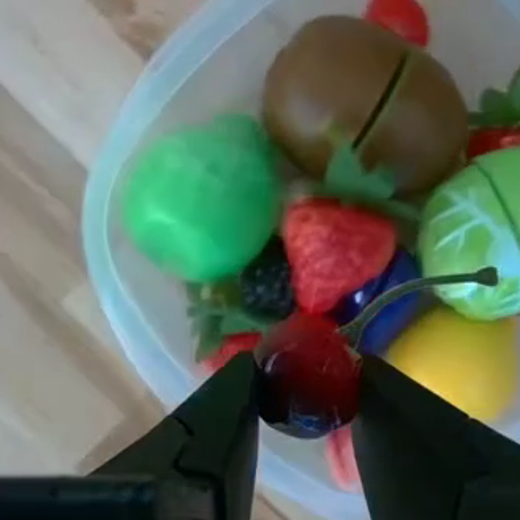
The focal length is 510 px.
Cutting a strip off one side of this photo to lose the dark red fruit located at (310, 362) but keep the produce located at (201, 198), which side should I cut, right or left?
Right.
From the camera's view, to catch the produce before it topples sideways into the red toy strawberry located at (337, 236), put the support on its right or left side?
Right.
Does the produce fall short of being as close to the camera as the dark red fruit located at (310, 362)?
Yes.
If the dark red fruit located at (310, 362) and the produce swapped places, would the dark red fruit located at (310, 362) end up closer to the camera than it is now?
No.
